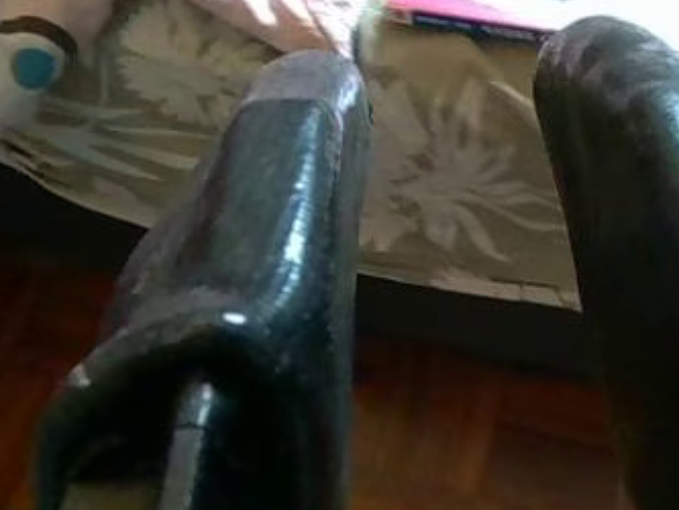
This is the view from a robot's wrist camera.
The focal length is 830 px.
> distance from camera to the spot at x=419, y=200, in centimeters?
In camera coordinates, the spot at x=419, y=200 has a depth of 56.7 centimeters.
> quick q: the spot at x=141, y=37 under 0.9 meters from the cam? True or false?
True
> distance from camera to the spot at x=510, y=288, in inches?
The spot at x=510, y=288 lies at roughly 24.3 inches from the camera.
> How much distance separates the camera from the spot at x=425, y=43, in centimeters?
From the viewpoint of this photo, the spot at x=425, y=43 is 48.0 centimeters away.
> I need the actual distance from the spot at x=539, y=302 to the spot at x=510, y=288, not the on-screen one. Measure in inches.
The estimated distance from the spot at x=510, y=288 to the spot at x=539, y=302 is 1.0 inches.
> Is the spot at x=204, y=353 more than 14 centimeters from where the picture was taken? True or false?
False
